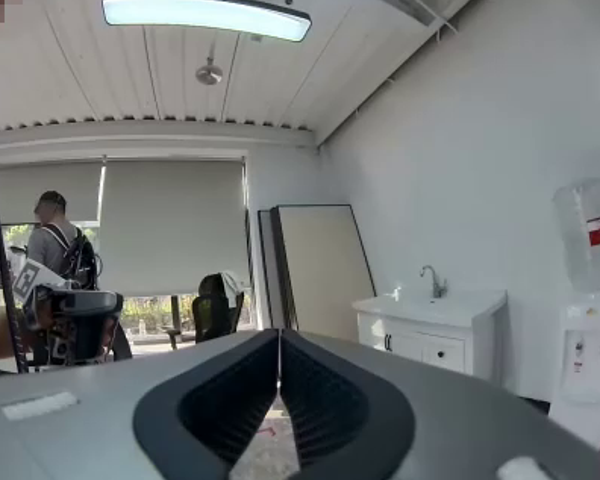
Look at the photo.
### Depth of pixel (425,314) from the viewer?
[a] 1.3 m
[b] 2.1 m
[a] 1.3 m

### So how far away from us is pixel (314,147) in this picture?
[a] 1.5 m
[b] 3.1 m
[c] 0.7 m
[b] 3.1 m

### Compute the depth of pixel (150,349) in camera coordinates.
[a] 3.4 m
[b] 2.0 m
[b] 2.0 m

